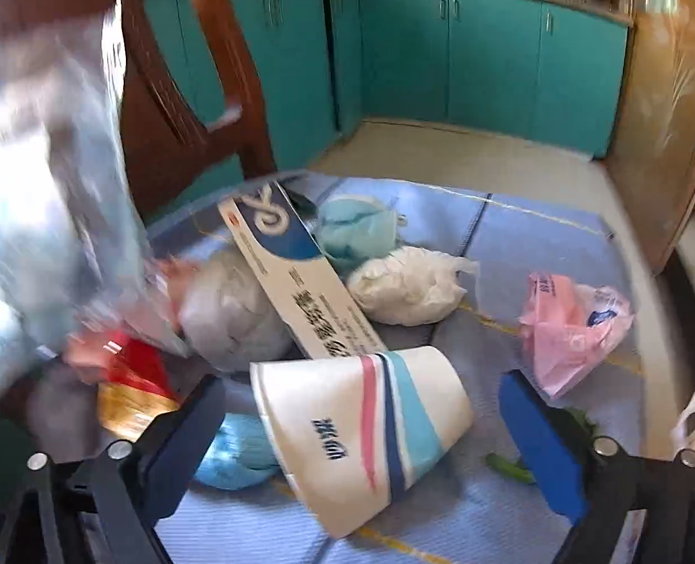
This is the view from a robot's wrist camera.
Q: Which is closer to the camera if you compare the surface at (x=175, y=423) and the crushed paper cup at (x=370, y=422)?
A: I'd say the surface at (x=175, y=423).
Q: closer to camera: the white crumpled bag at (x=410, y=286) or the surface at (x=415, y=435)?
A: The closer one is the surface at (x=415, y=435).
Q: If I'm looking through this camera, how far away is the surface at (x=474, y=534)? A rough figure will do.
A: About 13 centimeters.
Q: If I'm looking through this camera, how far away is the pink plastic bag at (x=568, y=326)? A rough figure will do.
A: About 15 centimeters.
